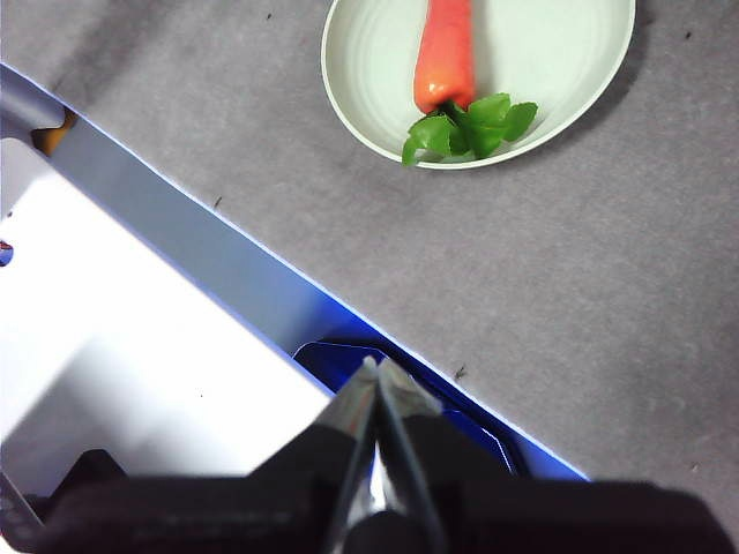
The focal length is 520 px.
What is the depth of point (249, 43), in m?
0.42
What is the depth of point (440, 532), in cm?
7.0
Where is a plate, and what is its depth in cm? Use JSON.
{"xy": [552, 52], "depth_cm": 33.7}
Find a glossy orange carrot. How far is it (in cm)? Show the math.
Position in the image: (445, 72)
Edge pixels: (418, 57), (473, 54)
Span in the image = √((473 − 418)² + (57 − 54)²) = 55 px
True span ≈ 3.4 cm
Depth = focal length × true span ÷ span in the image = 520 × 3.4 ÷ 55 = 32.1 cm
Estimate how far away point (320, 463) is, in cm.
8.3
